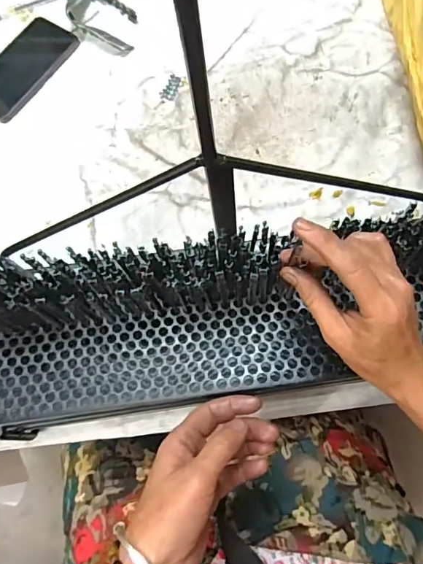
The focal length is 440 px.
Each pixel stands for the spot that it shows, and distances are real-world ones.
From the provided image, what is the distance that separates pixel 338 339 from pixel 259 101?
0.37 metres

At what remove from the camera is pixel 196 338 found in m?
0.41

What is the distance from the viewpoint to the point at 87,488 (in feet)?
1.71

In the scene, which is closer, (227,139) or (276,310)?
(276,310)

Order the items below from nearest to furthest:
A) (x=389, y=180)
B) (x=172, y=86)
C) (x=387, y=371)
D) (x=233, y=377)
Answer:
(x=387, y=371) < (x=233, y=377) < (x=389, y=180) < (x=172, y=86)

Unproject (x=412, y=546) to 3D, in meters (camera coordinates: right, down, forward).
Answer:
(0.193, 0.252, 0.434)

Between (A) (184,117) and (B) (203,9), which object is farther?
(B) (203,9)

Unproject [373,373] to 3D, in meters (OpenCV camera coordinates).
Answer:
(0.114, 0.064, 0.311)

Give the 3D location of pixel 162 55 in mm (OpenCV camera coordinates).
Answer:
(-70, -322, 613)

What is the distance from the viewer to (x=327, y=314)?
1.031 feet

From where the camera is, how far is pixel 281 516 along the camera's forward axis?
467 millimetres

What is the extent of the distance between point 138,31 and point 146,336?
46.7 centimetres

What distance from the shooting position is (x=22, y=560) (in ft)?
3.31

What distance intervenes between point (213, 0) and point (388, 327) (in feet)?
1.92

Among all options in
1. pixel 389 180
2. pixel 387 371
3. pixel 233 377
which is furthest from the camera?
pixel 389 180

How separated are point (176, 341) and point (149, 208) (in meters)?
0.19

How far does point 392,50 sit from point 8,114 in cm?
53.3

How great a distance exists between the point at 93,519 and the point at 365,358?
356mm

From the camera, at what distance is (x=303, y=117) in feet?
1.85

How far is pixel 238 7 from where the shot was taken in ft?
2.06

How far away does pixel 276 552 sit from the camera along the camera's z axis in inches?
17.85

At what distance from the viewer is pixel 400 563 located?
1.399 feet

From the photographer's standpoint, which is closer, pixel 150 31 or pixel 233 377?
pixel 233 377
